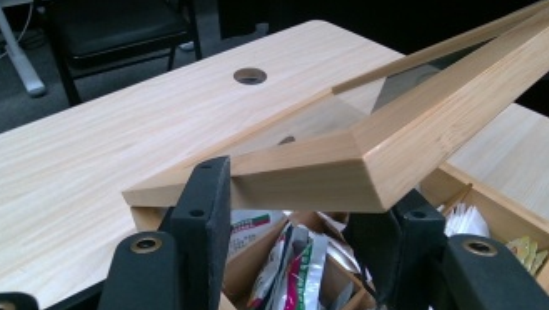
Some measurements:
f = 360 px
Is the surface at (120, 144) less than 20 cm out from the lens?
no
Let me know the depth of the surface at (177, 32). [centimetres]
around 114.7 cm
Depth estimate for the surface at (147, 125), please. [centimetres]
around 44.2 cm
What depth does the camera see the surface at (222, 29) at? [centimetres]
around 162.6 cm
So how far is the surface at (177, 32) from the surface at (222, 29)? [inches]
around 20.3 in
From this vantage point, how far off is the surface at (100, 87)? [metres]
around 1.596 m
